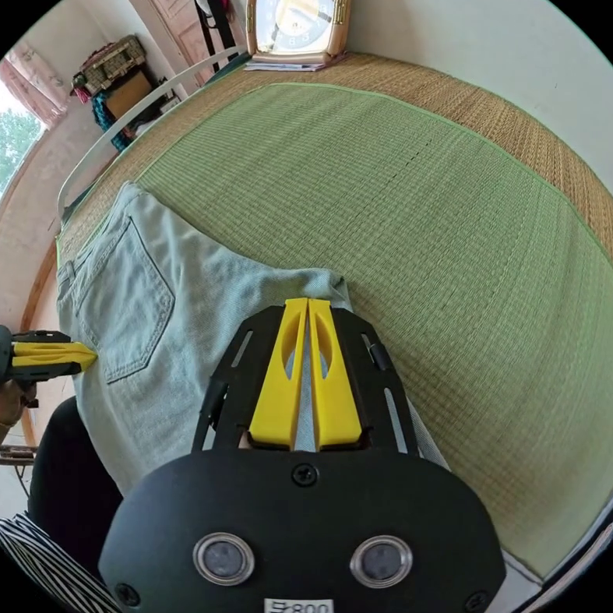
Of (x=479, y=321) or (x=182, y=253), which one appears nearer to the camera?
(x=479, y=321)

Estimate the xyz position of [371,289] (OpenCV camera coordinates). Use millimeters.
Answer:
(62, -16, 204)

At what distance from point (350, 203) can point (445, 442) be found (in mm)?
264

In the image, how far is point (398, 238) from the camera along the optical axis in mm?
212

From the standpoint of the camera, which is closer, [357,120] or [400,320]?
[400,320]

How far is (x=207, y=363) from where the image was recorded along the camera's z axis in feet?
0.645

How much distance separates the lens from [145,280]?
23.5cm

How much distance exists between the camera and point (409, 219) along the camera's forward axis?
0.214m

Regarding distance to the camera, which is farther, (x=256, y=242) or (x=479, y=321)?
(x=256, y=242)

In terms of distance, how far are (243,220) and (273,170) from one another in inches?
3.60

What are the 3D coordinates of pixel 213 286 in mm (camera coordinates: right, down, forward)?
(-96, -21, 214)

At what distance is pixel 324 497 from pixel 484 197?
1.067ft

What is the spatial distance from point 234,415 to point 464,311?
0.212m

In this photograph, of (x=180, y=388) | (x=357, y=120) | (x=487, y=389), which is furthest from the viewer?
(x=357, y=120)

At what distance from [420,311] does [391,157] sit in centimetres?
21.0

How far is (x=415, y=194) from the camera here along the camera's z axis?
22.1 centimetres

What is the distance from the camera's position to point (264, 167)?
0.280m

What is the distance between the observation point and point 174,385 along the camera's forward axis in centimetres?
20.3

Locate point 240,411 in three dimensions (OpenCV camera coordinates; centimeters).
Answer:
(-2.1, 3.4, 6.4)

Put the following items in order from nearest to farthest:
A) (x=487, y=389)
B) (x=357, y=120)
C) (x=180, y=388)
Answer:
(x=487, y=389) → (x=180, y=388) → (x=357, y=120)

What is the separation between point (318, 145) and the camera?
10.72 inches

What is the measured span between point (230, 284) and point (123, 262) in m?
0.194

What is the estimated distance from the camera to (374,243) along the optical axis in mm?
216
